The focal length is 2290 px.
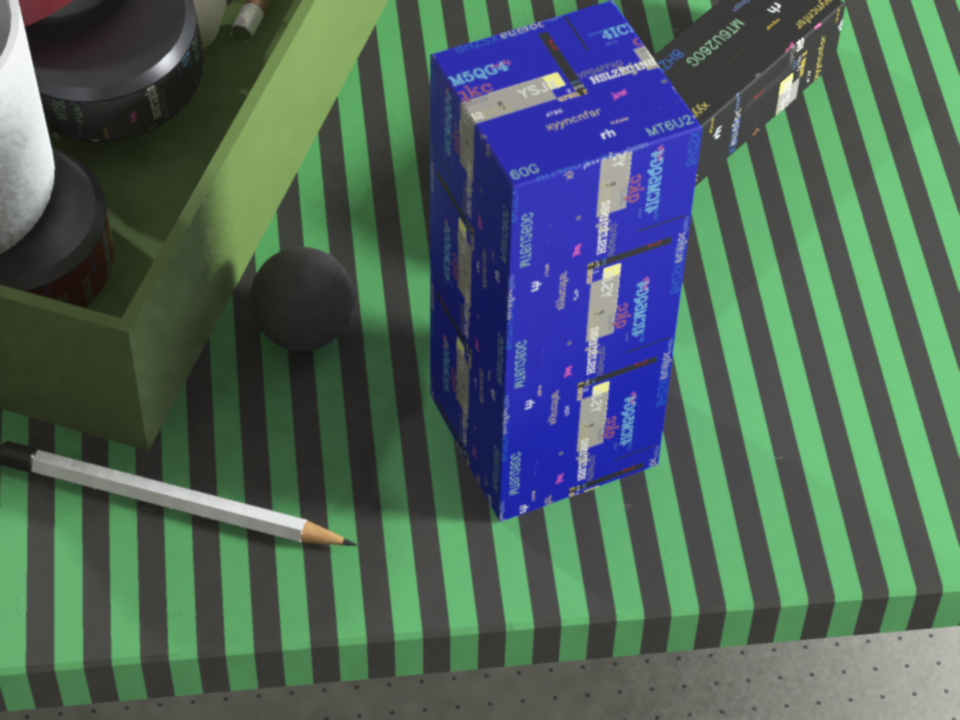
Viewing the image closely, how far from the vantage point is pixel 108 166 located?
1006mm

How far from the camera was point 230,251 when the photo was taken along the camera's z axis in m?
0.948

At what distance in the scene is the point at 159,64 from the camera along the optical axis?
0.967 metres

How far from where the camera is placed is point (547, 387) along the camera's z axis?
83.8 centimetres

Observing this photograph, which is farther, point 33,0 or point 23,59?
point 33,0

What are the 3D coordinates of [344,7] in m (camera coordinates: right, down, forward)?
(-0.060, -0.156, 1.014)

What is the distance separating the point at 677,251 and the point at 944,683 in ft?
2.707

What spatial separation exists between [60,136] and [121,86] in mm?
68

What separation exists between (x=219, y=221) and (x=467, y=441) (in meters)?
0.135

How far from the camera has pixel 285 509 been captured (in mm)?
897

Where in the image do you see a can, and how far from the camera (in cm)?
[115, 66], 96.6 cm

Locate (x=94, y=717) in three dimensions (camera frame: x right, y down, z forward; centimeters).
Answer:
(-25.7, 23.8, 152.7)

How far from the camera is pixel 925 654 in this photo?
1.568 meters

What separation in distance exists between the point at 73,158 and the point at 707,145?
0.891ft

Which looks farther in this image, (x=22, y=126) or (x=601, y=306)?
(x=22, y=126)

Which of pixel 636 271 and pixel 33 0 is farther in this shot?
pixel 33 0

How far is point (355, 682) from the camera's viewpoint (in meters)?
1.547

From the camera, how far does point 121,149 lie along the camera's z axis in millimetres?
1013

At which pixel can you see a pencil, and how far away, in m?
(166, 495), 0.889 m
